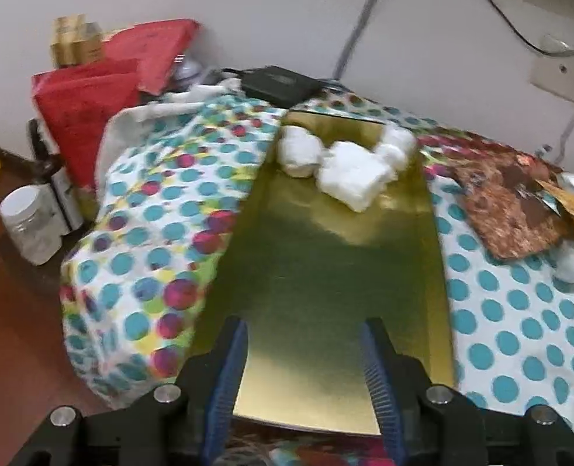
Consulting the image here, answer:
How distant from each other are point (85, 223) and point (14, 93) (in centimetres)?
107.2

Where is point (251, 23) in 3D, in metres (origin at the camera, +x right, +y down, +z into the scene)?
(-0.068, -0.376, 0.564)

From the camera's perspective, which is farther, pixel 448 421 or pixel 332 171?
pixel 332 171

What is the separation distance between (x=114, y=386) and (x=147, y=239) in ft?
0.483

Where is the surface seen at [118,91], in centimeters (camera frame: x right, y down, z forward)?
(-23.5, -19.4, 43.0)

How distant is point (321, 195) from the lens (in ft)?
1.214

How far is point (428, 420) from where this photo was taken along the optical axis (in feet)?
0.229

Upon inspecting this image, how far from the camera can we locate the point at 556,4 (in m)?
0.325

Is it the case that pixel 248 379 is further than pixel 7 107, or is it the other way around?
pixel 7 107

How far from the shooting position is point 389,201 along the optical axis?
0.369 meters

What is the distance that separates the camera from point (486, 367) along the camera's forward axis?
0.784ft

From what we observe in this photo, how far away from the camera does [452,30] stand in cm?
43.6

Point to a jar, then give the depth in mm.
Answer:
(29, 225), 436 mm

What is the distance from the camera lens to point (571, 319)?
0.875ft

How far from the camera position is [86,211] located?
0.534 metres

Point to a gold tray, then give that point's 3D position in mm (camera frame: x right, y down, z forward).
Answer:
(332, 294), at (36, 50, 286)

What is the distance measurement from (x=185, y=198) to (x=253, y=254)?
0.111 meters

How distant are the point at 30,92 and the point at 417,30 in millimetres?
1295

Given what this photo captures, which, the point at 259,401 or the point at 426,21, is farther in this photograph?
the point at 426,21
